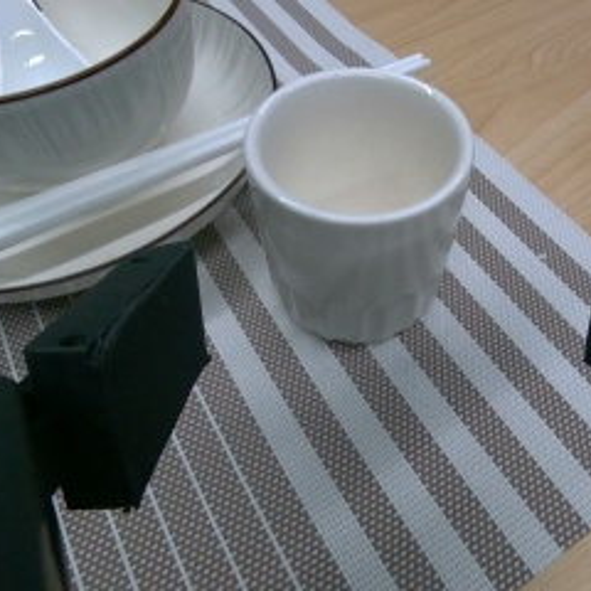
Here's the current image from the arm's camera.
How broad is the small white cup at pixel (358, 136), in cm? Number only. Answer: 5.6
